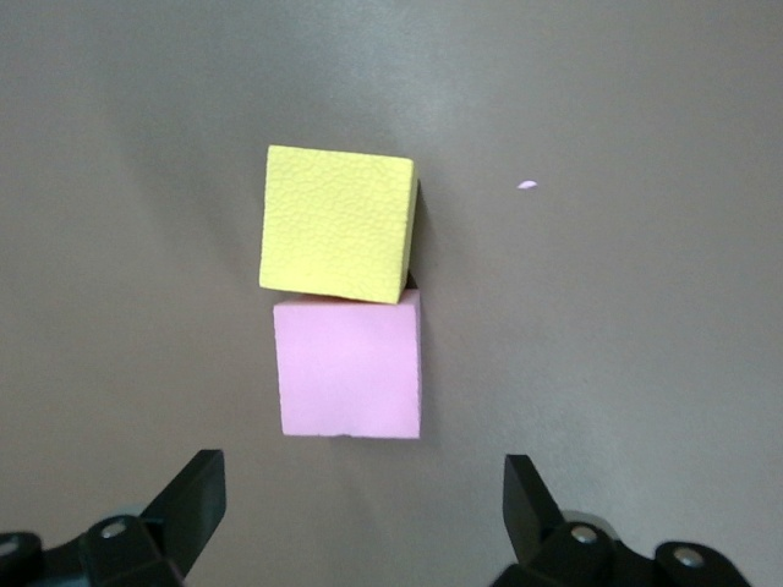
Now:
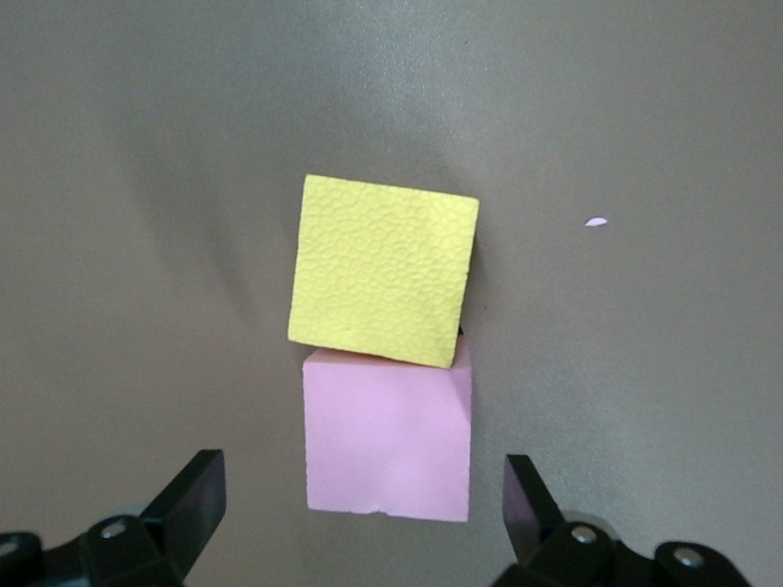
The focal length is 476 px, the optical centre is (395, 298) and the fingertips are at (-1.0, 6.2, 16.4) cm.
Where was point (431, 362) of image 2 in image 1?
[380, 299]
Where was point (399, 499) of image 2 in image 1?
[360, 421]
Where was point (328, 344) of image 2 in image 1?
[293, 288]
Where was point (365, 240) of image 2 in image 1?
[320, 198]
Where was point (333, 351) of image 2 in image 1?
[298, 295]
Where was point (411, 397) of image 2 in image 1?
[366, 331]
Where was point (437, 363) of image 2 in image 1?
[385, 300]
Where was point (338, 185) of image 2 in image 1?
[296, 152]
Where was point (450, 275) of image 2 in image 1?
[392, 224]
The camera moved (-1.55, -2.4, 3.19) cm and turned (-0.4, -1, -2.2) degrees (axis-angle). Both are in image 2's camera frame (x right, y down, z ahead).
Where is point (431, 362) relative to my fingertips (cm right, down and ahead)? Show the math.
In image 1: (380, 299)
Lens distortion: small
With the camera's turn undone = (380, 299) rotated by (0.4, 1, 2.2) degrees = (388, 295)
Parallax in y = 295 - 362 = -67 px
Pixels from centre = 295 - 298 = -3 px
Depth = (focal length * move down - pixels from centre * move ahead) / parallax = (476 * (-2.4) - (-3) * 3.19) / (-67) = (-1142.4 - (-9.57)) / (-67) = -1132.83 / (-67) = 16.9 cm
Right of the camera = (x - centre x) * depth / focal length = (431 - 395) * 16.9 / 476 = 1.3 cm
Down from the camera = (y - centre y) * depth / focal length = (362 - 298) * 16.9 / 476 = 2.3 cm
Offset = (right, down, depth) - fingertips = (1.3, 2.3, 16.9) - (-1.0, 6.2, 16.4) = (2.3, -3.9, 0.5) cm
Between the fingers? no
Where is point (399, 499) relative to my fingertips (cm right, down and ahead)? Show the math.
In image 1: (360, 421)
Lens distortion: small
With the camera's turn undone = (360, 421) rotated by (0.4, 1, 2.2) degrees = (364, 416)
Parallax in y = 416 - 499 = -83 px
Pixels from centre = 416 - 298 = 118 px
Depth = (focal length * move down - pixels from centre * move ahead) / parallax = (476 * (-2.4) - 118 * 3.19) / (-83) = (-1142.4 - 376.42) / (-83) = -1518.82 / (-83) = 18.3 cm
Right of the camera = (x - centre x) * depth / focal length = (399 - 395) * 18.3 / 476 = 0.2 cm
Down from the camera = (y - centre y) * depth / focal length = (499 - 298) * 18.3 / 476 = 7.7 cm
Offset = (right, down, depth) - fingertips = (0.2, 7.7, 18.3) - (-1.0, 6.2, 16.4) = (1.2, 1.5, 1.9) cm
Between the fingers? no
